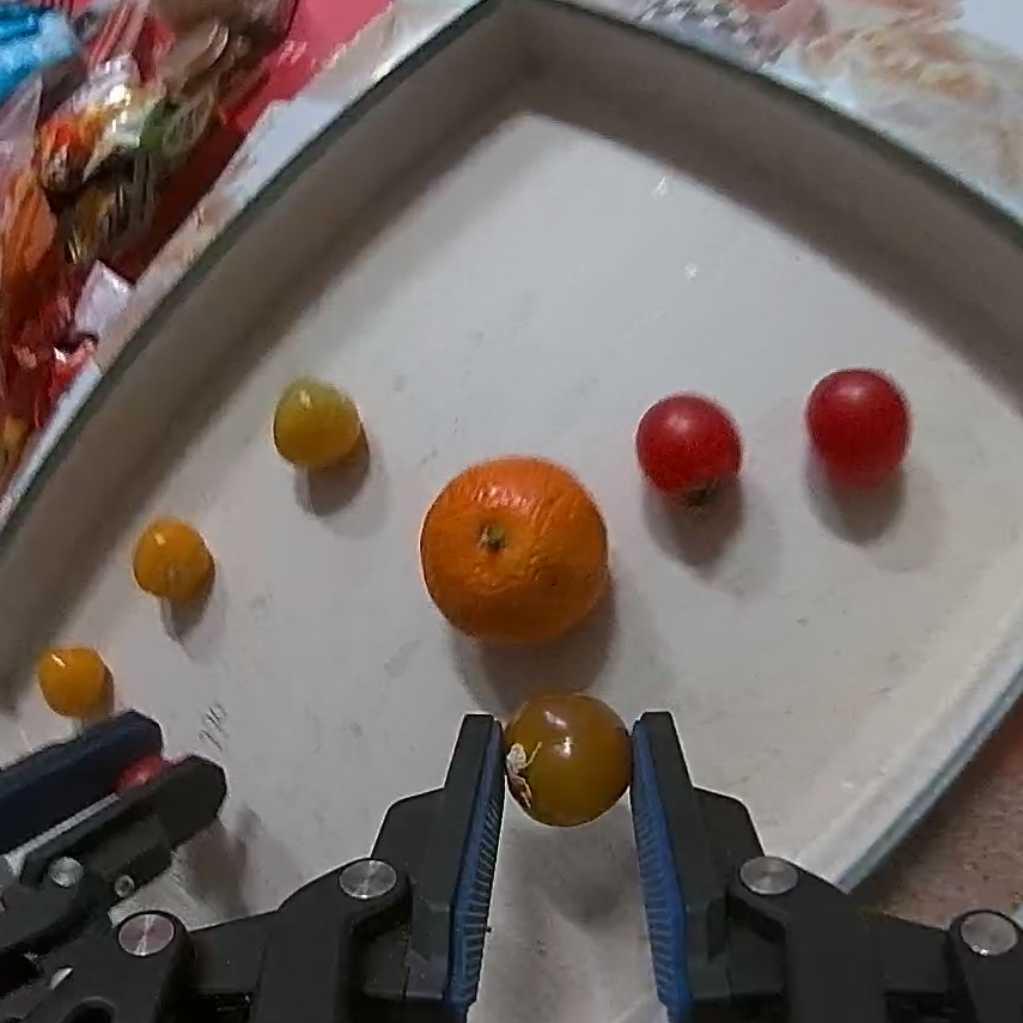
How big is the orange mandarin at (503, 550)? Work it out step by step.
Real size ≈ 3.6 cm
Edges: (419, 554), (608, 547)
Size in the image = √((608 − 419)² + (554 − 547)²) = 189 px
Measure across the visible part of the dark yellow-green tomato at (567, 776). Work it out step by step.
Real size ≈ 2.3 cm
Edges: (567, 692), (567, 827)
Size in the image = 827 − 692 = 135 px
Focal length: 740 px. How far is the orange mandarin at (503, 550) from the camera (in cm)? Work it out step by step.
Depth = focal length × real size ÷ size in the image = 740 × 3.6 ÷ 189 = 14.1 cm
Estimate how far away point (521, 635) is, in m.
0.139
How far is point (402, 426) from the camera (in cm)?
17.8
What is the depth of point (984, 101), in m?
0.159
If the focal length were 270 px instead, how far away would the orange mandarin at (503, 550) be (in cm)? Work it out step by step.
Depth = focal length × real size ÷ size in the image = 270 × 3.6 ÷ 189 = 5.1 cm
